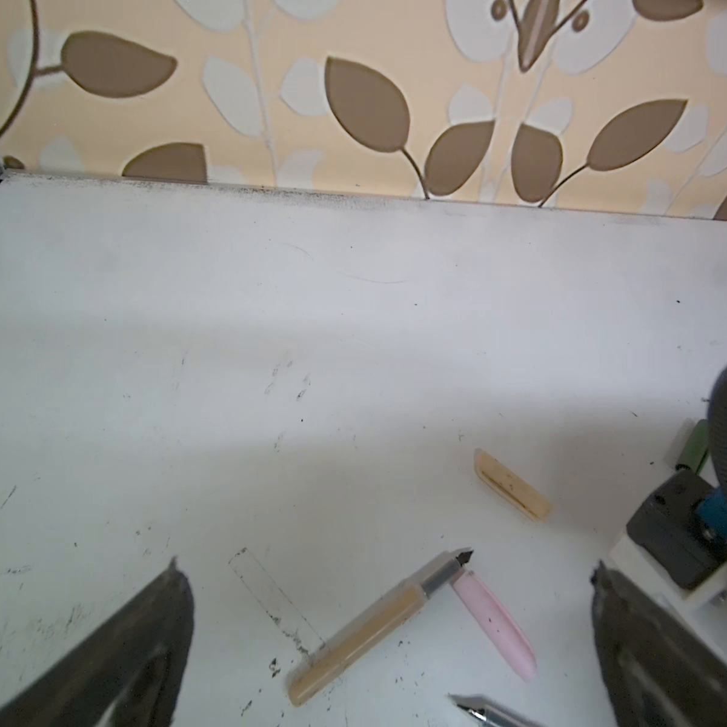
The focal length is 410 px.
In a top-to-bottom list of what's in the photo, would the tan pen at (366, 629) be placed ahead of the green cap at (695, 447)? No.
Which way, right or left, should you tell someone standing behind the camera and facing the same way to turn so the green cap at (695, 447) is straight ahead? Right.
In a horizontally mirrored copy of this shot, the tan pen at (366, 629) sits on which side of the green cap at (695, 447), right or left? Right.
